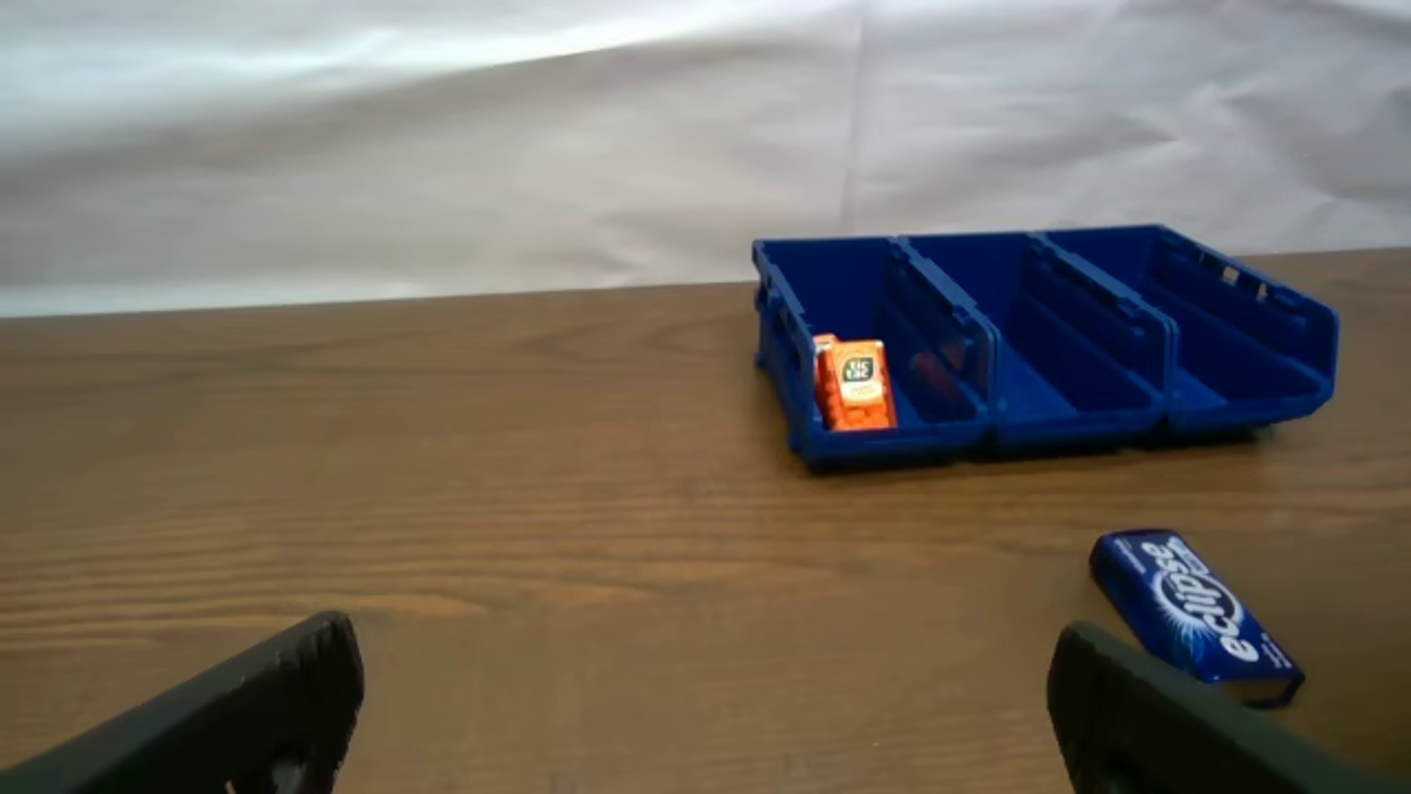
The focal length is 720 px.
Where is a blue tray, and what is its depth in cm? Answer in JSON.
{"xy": [1081, 338], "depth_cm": 43.9}
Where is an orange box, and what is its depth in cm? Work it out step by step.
Pixel: (854, 382)
Edges: (819, 382), (889, 382)
Size in pixels = 889 - 819 = 70 px
Real size ≈ 4.0 cm
Distance = focal length * real size / size in pixels = 720 * 4.0 / 70 = 41.1 cm
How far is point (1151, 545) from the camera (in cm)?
31.3
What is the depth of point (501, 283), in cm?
60.1
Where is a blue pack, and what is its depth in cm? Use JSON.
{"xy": [1198, 629], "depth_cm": 27.2}
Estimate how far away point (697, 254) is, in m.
0.61
